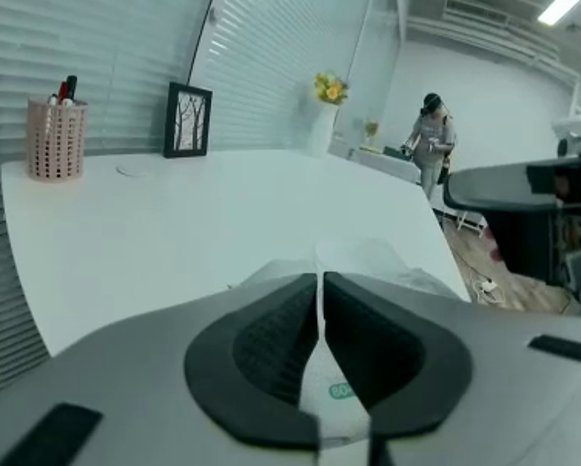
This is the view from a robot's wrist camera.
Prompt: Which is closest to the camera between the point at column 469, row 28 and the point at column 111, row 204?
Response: point at column 111, row 204

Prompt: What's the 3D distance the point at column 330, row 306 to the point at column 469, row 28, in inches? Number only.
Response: 149.6

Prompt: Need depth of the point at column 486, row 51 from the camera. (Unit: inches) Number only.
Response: 75.7

